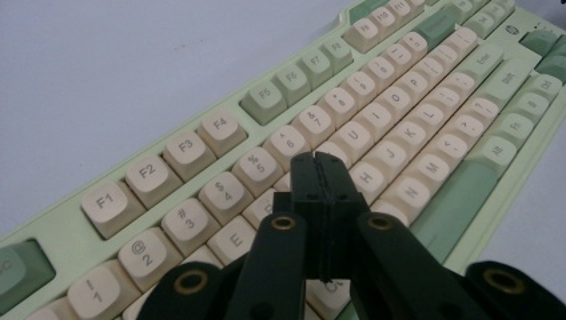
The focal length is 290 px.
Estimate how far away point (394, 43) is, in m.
0.194
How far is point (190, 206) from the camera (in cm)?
12.2
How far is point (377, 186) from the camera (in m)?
0.138
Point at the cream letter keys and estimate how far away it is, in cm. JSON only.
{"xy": [373, 176], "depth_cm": 14.1}
